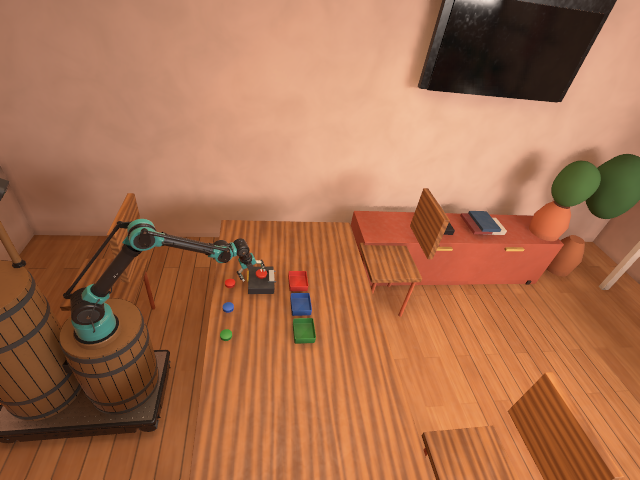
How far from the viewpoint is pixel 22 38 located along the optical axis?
2.296 meters

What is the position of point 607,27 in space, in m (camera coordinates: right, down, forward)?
(2.204, -1.629, 2.741)

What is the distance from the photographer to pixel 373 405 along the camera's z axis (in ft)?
5.406

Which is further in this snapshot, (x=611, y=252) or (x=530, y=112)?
(x=611, y=252)

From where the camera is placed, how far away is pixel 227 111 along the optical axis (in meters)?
2.764

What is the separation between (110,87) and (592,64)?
3747 millimetres

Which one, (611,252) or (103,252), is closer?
(103,252)

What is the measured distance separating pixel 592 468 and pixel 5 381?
2512 mm

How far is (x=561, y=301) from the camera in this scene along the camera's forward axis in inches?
135.71

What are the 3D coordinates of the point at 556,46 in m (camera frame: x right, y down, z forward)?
(1.730, -1.415, 2.615)

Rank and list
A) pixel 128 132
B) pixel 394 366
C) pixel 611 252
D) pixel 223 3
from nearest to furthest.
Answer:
pixel 394 366 → pixel 223 3 → pixel 128 132 → pixel 611 252

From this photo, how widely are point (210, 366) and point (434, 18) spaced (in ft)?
8.814

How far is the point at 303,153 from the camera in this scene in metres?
3.078

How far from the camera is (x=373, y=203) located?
3524mm

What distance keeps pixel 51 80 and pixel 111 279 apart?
71.70 inches

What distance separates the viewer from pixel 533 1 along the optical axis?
2.424 metres

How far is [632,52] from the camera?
9.492 ft

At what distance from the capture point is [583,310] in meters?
3.389

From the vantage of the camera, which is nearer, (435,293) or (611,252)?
(435,293)

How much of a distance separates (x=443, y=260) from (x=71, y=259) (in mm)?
3240

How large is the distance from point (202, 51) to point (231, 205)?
1295mm

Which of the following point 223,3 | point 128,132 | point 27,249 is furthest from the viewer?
point 27,249

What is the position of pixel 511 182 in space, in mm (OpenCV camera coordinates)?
(1921, -577, 3586)
